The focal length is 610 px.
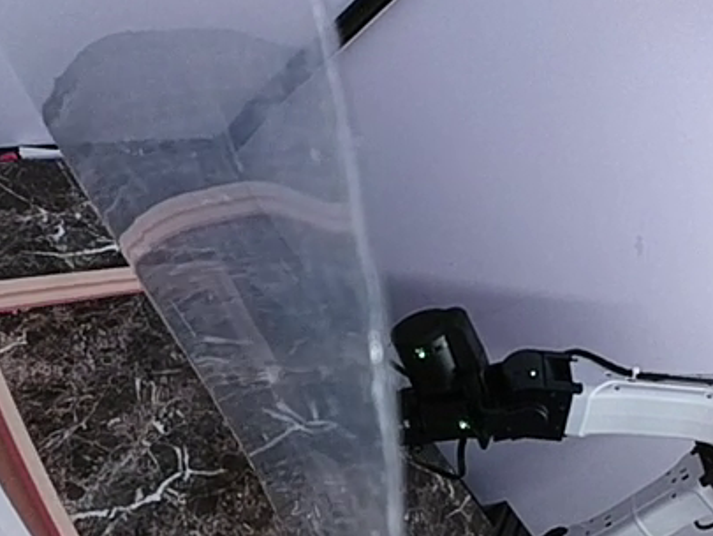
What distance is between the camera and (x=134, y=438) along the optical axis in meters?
0.487

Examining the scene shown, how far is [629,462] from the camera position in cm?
78.8

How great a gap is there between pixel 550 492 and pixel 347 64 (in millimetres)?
721

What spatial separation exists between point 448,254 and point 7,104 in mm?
604

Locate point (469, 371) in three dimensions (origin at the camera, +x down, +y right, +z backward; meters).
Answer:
(0.090, 0.099, -0.521)

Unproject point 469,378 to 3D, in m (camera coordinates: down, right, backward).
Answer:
(0.097, 0.100, -0.522)

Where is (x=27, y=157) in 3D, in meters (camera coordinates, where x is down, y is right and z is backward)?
(-0.125, -0.355, -0.583)

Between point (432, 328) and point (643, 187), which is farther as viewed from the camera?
point (643, 187)

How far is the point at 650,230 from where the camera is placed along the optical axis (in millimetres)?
734

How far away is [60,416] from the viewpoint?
1.454 ft

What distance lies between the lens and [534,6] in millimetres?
752

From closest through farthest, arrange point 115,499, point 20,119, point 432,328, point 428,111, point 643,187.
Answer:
point 115,499, point 432,328, point 20,119, point 643,187, point 428,111

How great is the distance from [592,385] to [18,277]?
52.7cm

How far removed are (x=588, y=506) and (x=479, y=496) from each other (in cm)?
17.7

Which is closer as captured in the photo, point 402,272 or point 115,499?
point 115,499

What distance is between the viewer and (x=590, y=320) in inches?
30.97

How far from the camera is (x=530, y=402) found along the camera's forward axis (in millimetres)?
503

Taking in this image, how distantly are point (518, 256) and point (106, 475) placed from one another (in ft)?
1.966

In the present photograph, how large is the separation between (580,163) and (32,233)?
0.662 meters

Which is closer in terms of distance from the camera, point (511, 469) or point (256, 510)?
point (256, 510)

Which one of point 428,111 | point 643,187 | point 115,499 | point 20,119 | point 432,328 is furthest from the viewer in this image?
point 428,111

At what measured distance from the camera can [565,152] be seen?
0.770 metres

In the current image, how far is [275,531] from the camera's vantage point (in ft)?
1.754
